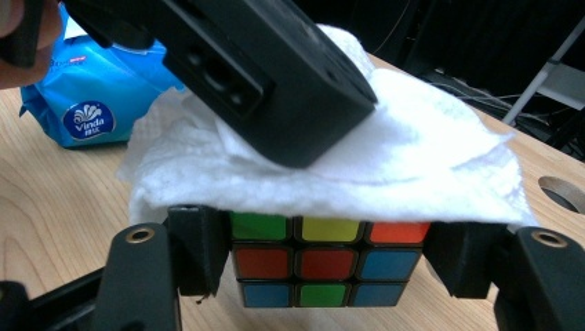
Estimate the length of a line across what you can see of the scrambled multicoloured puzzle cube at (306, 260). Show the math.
Actual size ≈ 5.5 cm
Opposite edges: (233, 260), (417, 260)
Size in the image = 417 - 233 = 184 px
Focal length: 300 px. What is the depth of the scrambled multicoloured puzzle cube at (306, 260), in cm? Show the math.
Depth = focal length * actual size / size in the image = 300 * 5.5 / 184 = 9.0 cm
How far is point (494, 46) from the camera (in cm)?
166.9
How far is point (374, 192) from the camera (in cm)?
7.4
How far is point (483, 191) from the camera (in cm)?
6.7
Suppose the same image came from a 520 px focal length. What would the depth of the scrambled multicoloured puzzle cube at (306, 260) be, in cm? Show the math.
Depth = focal length * actual size / size in the image = 520 * 5.5 / 184 = 15.5 cm
